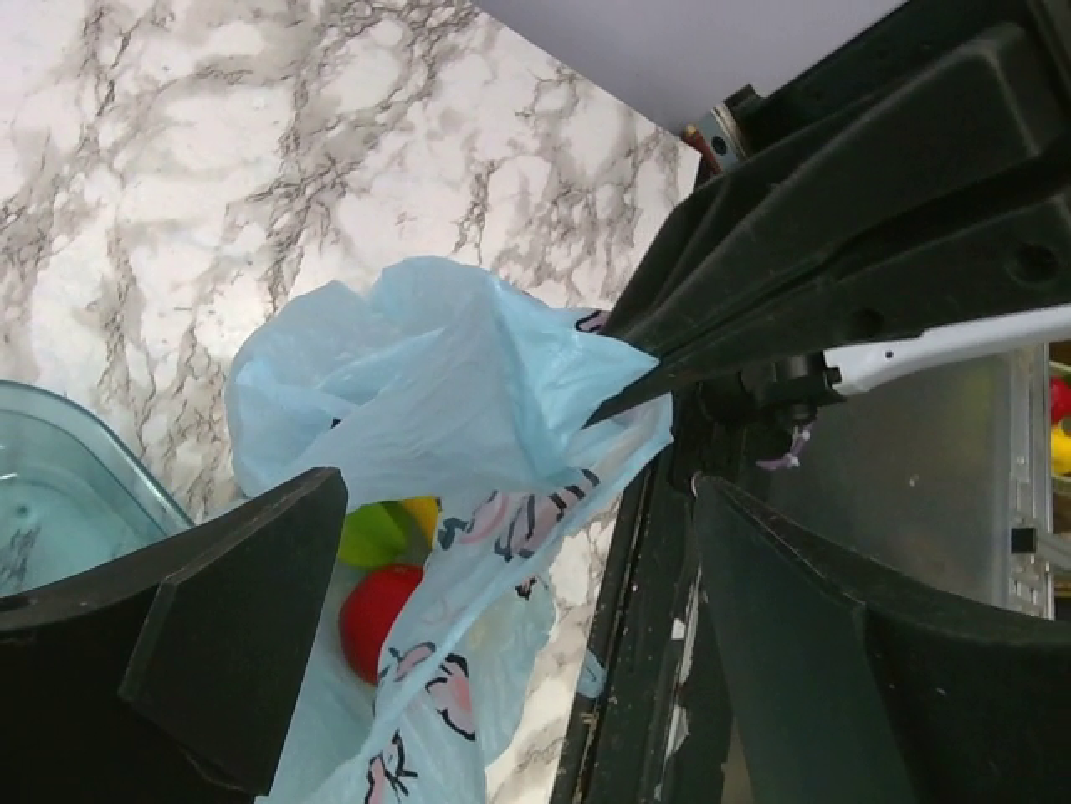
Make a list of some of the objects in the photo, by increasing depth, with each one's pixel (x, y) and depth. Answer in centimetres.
1. clear blue plastic bowl: [74, 499], 39.2 cm
2. red plastic fruit: [365, 620], 39.4 cm
3. green plastic fruit: [372, 535], 41.6 cm
4. yellow plastic fruit: [425, 511], 44.4 cm

